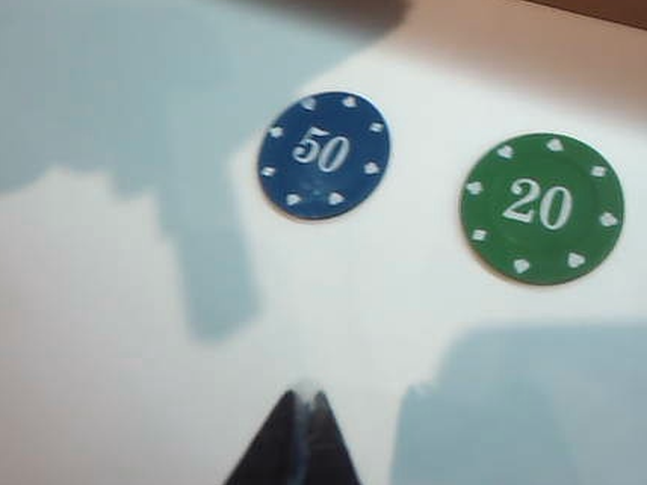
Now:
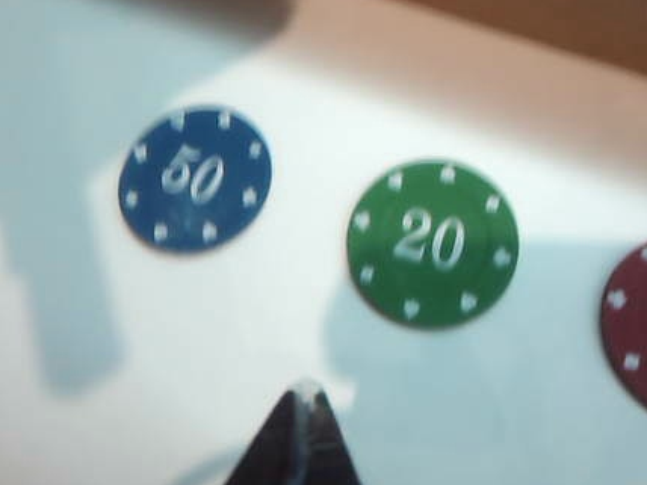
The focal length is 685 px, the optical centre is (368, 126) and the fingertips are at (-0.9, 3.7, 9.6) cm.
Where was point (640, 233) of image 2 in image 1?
out of view
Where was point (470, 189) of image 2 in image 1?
[576, 159]
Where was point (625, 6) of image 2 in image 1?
out of view
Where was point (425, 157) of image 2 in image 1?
[533, 132]
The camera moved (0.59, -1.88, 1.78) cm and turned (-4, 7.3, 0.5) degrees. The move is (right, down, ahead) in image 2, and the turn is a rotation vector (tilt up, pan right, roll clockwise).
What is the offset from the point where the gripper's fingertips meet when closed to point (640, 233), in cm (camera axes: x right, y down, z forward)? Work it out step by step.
In image 1: out of view, so can't triangulate
Estimated depth ~ 14.9 cm
Right of the camera = (x - centre x) * depth / focal length = (640 - 368) * 14.9 / 685 = 5.9 cm
Down from the camera = (y - centre y) * depth / focal length = (233 - 126) * 14.9 / 685 = 2.3 cm
Offset = (right, down, depth) - fingertips = (5.9, 2.3, 14.9) - (-0.9, 3.7, 9.6) = (6.8, -1.4, 5.3) cm
Would closing now pinch that exact spot? no
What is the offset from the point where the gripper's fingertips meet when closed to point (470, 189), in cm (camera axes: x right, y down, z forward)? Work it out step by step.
In image 1: (576, 159)
Lens distortion: small
Without the rotation = (576, 159) rotated by (4, -7.3, -0.5) degrees = (484, 109)
Disparity in y = 109 - 189 = -80 px
Pixels from centre = 109 - 126 = -17 px
Depth = (focal length * move down - pixels from centre * move ahead) / disparity = (685 * (-1.88) - (-17) * 1.78) / (-80) = (-1287.8 - (-30.26)) / (-80) = -1257.54 / (-80) = 15.7 cm
Right of the camera = (x - centre x) * depth / focal length = (470 - 368) * 15.7 / 685 = 2.3 cm
Down from the camera = (y - centre y) * depth / focal length = (189 - 126) * 15.7 / 685 = 1.4 cm
Offset = (right, down, depth) - fingertips = (2.3, 1.4, 15.7) - (-0.9, 3.7, 9.6) = (3.2, -2.3, 6.1) cm
Would closing now pinch that exact spot? no
